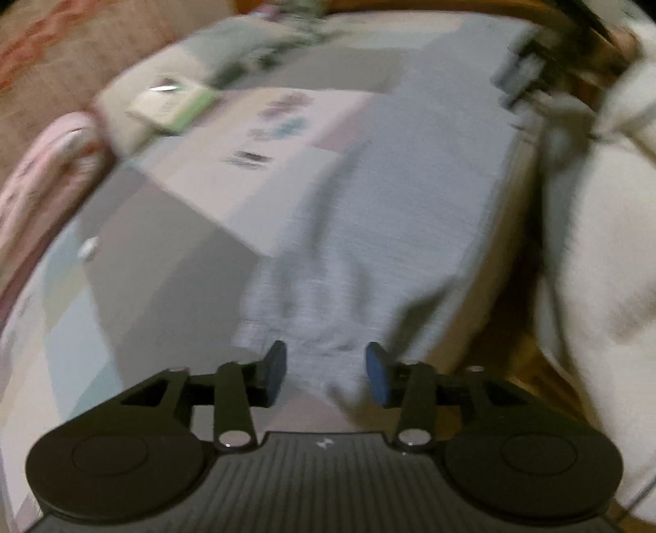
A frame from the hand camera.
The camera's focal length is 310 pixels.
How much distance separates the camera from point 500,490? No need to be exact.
4 cm

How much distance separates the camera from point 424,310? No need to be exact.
24 cm

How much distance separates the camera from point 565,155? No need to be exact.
29 cm

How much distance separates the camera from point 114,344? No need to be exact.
35 cm

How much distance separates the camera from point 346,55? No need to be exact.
63 cm

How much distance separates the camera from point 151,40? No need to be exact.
156 cm

